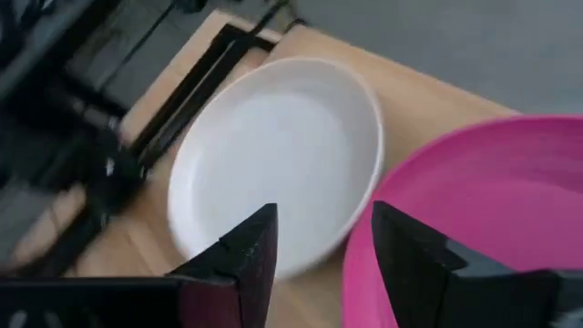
> For alignment with the white plate at (282, 146), would you move the gripper left or right? Tell me briefly.
To bring the tool in line with the white plate at (282, 146), nudge it left.
> Would moving the gripper 100 millimeters in its pointing direction leave it still before the white plate at (282, 146)?
yes
